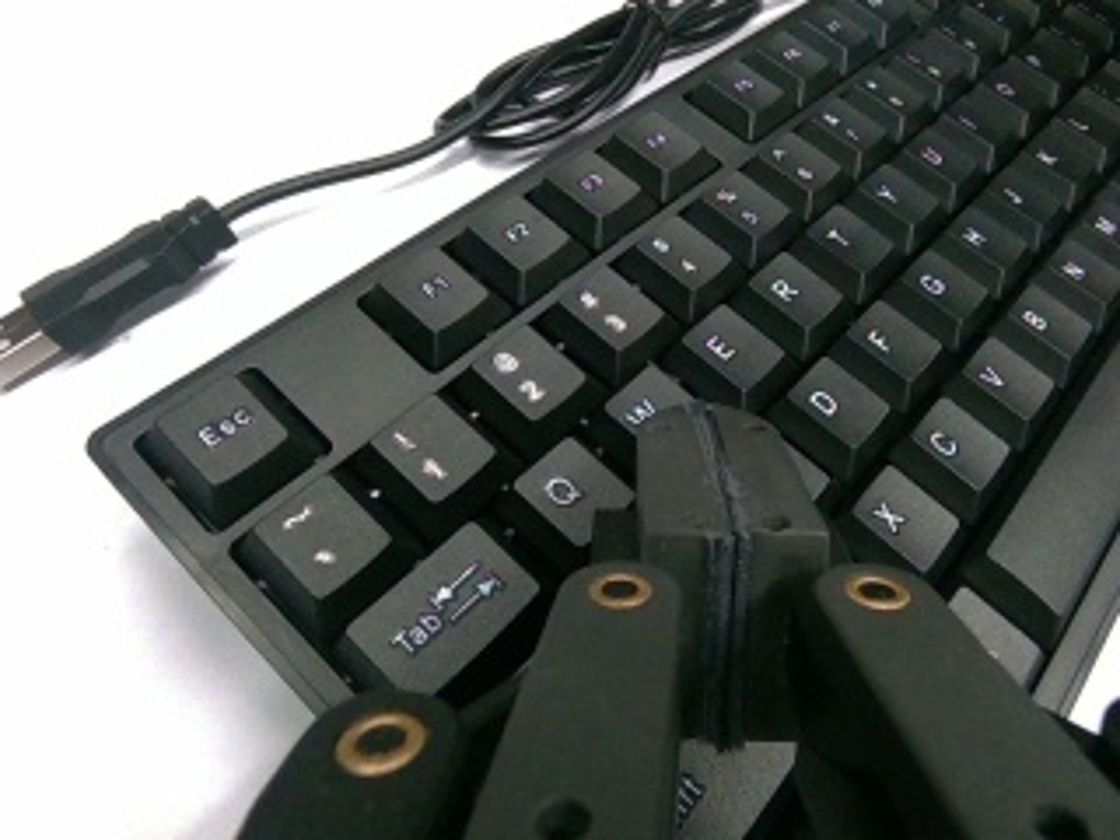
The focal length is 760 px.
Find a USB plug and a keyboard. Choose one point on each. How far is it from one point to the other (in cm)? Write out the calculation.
USB plug: at (75, 306), depth ≈ 12.7 cm
Keyboard: at (925, 236), depth ≈ 15.5 cm
Difference in the image plane ≈ 15.5 cm
Depth difference = 15.5 − 12.7 = 2.8 cm
Distance = √(difference in the image plane² + depth difference²) = √(15.5² + 2.8²) = 15.8 cm
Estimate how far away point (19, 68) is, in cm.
16.7
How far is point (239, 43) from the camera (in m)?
0.182
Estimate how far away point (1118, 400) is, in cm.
13.8
